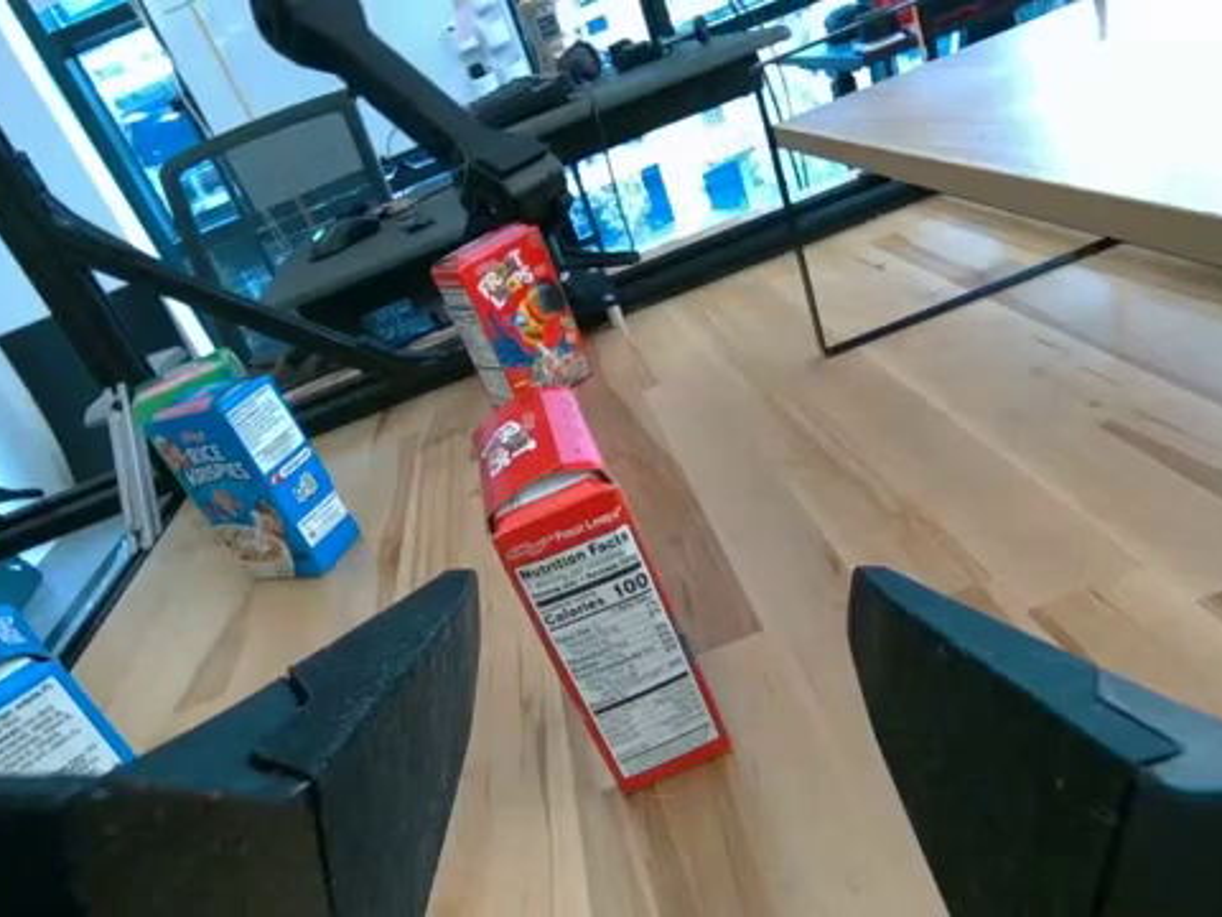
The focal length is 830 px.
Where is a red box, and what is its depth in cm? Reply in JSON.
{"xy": [566, 533], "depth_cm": 23.5}
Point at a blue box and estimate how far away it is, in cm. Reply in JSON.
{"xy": [227, 436], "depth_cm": 46.8}
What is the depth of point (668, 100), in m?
1.078
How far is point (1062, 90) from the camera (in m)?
0.318
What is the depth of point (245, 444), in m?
0.469
